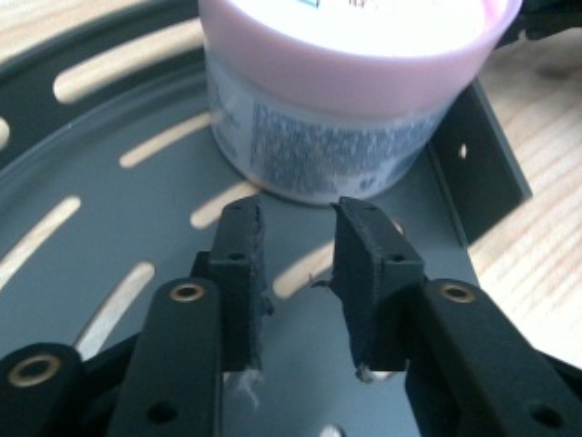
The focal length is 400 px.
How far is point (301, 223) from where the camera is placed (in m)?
0.151

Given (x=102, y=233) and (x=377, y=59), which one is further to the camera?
(x=102, y=233)

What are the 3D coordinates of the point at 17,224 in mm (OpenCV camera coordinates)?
(-98, 2, 133)

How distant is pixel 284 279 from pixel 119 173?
7.6cm

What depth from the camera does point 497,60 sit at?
0.714ft

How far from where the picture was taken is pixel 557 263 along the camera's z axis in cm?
16.0

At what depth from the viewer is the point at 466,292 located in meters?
0.075

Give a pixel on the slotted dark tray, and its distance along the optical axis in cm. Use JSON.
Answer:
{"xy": [60, 274], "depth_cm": 12.8}

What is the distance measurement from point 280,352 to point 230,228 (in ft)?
0.182

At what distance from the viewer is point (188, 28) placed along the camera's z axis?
19.8 centimetres

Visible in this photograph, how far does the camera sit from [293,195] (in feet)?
0.489

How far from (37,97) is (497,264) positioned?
0.596 feet

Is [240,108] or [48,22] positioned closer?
[240,108]

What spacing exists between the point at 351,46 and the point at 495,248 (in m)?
0.106

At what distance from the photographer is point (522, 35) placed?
23.1 centimetres

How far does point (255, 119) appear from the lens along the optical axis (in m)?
0.123

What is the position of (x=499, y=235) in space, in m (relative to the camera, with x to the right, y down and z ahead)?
(0.082, 0.007, 0.163)

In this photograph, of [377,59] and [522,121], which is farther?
[522,121]
